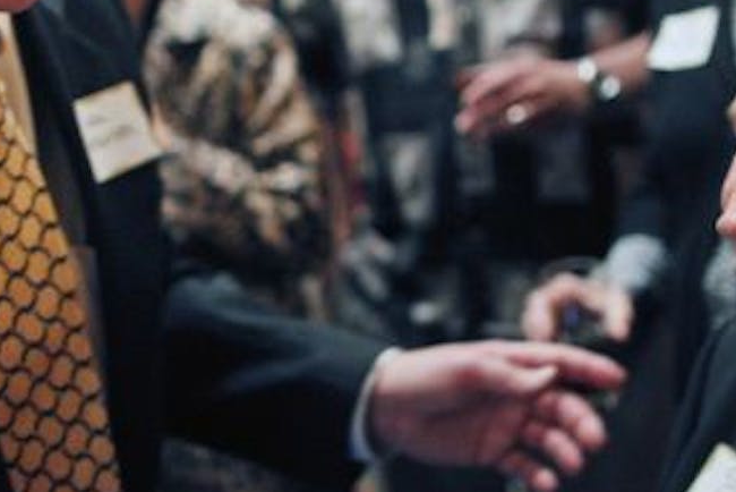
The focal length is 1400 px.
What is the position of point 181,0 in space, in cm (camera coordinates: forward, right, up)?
(249, -33, 44)

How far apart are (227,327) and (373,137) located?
0.97 m

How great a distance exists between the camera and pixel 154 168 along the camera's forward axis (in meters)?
1.68

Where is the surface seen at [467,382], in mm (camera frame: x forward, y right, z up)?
(1706, 120, -164)

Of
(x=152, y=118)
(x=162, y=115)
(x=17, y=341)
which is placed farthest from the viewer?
(x=162, y=115)

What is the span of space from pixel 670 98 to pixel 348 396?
810 mm

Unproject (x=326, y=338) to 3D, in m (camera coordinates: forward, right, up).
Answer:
(1.83, -0.05, -0.12)

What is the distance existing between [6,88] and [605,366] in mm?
769

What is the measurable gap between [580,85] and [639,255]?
1.10ft

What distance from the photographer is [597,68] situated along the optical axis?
2.52 metres

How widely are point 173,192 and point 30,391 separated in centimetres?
96

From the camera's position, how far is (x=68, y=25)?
167 centimetres

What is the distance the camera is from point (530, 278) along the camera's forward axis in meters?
2.65

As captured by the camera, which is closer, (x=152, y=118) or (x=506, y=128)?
(x=152, y=118)

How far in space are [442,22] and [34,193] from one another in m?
1.32

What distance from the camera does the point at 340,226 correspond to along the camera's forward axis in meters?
3.41

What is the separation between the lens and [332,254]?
2.66 metres

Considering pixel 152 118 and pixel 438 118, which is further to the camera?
pixel 438 118

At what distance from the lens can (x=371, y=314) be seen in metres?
2.74

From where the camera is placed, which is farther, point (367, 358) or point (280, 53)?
point (280, 53)

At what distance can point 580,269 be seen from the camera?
2568 mm

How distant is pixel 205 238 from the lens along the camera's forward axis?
2.38m

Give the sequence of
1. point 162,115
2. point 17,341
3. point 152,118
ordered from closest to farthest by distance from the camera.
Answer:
point 17,341, point 152,118, point 162,115
